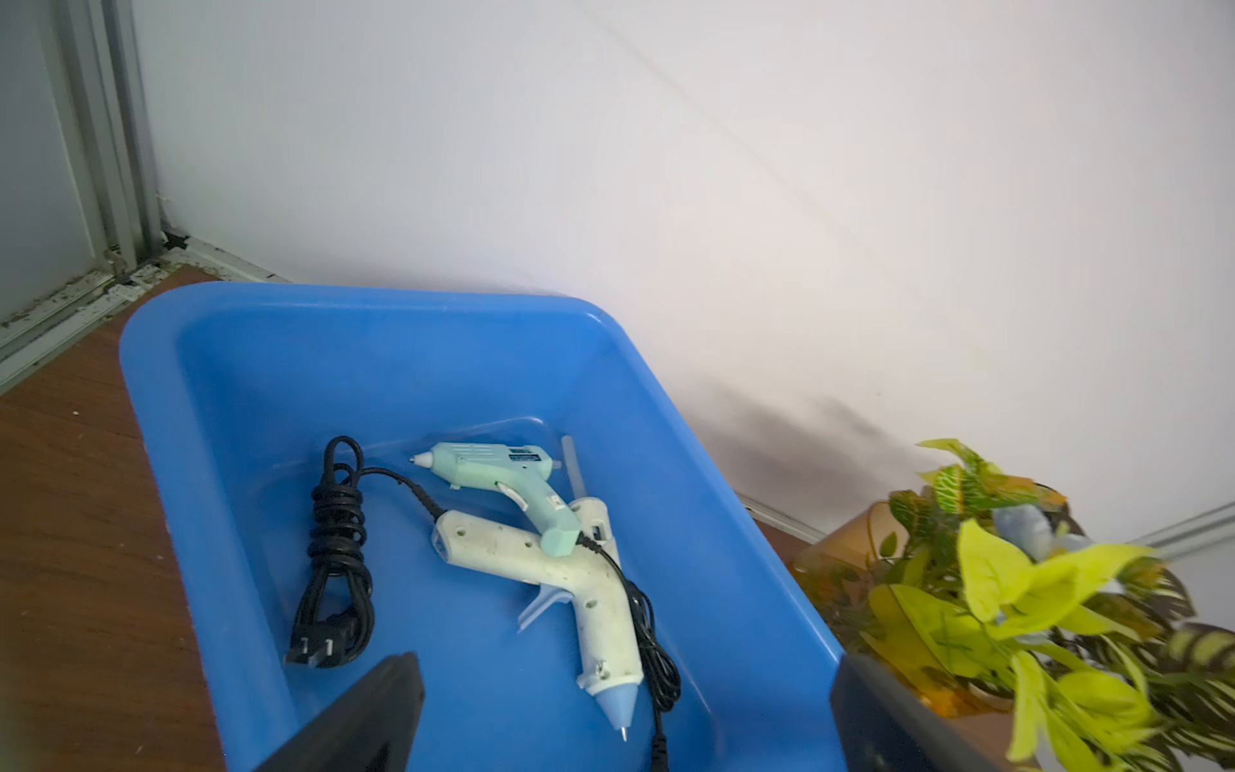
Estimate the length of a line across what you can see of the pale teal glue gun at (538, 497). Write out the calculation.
Physical size ≈ 11.9 cm
Opposite edges: (459, 442), (581, 527)
Size in pixels = √((581 - 459)² + (527 - 442)²) = 149 px
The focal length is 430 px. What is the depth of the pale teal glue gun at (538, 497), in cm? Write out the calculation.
Depth = focal length · physical size / size in pixels = 430 · 11.9 / 149 = 34.3 cm
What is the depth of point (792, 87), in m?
0.284
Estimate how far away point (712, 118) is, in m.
0.299
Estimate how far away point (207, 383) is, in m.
0.215
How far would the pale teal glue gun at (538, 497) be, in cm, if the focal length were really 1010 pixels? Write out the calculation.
Depth = focal length · physical size / size in pixels = 1010 · 11.9 / 149 = 80.7 cm
